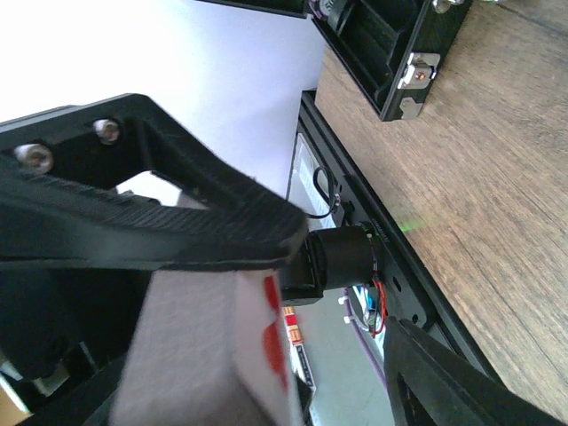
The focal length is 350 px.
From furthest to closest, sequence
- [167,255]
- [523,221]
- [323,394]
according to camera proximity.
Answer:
[323,394], [523,221], [167,255]

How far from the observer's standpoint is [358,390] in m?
0.443

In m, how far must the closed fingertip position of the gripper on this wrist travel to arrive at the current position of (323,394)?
0.564

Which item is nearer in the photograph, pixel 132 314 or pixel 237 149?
pixel 132 314

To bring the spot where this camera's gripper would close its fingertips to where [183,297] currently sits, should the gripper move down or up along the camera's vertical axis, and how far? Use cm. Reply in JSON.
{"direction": "up", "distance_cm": 1.9}

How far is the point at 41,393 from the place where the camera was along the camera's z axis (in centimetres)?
12.4

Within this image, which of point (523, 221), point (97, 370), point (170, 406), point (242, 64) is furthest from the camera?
point (242, 64)

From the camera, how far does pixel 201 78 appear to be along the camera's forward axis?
1.650 feet

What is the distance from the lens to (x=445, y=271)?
269 millimetres

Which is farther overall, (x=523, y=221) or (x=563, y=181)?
(x=523, y=221)

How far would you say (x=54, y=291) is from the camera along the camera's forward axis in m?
0.103

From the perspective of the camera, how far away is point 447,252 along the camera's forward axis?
26.4 centimetres

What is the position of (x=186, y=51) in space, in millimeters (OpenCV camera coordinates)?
(-131, -221, 473)

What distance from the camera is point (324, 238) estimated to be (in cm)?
34.2

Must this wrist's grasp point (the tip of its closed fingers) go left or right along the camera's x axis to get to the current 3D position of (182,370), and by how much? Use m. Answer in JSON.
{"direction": "left", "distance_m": 0.016}

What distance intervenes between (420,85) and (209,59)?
334 millimetres

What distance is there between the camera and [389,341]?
91 millimetres

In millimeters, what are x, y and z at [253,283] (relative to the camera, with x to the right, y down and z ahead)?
(-6, 14, 71)

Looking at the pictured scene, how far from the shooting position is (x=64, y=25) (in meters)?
0.421

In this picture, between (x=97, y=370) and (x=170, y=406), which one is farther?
(x=97, y=370)

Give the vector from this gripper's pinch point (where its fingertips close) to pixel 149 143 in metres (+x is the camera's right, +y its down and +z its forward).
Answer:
(-0.041, -0.055, 0.008)

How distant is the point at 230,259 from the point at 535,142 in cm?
19.7

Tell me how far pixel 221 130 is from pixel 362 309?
14.07 inches

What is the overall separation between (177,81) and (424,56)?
37.0cm

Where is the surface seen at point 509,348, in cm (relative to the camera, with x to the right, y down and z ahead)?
(14.4, 8.6, 21.6)

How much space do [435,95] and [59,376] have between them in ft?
0.927
